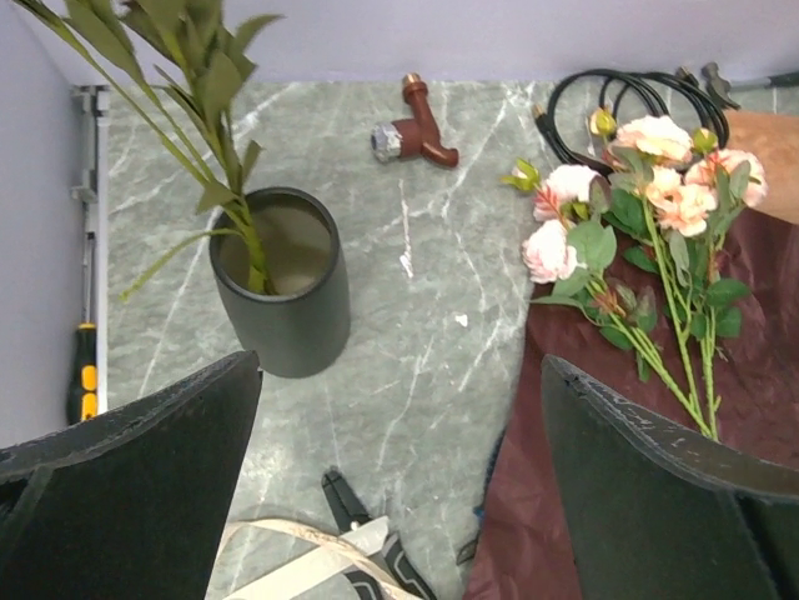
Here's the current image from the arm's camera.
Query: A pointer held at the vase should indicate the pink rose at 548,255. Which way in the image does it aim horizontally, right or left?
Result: right
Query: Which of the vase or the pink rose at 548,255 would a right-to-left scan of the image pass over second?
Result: the vase
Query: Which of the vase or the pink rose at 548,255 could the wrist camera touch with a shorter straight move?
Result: the vase
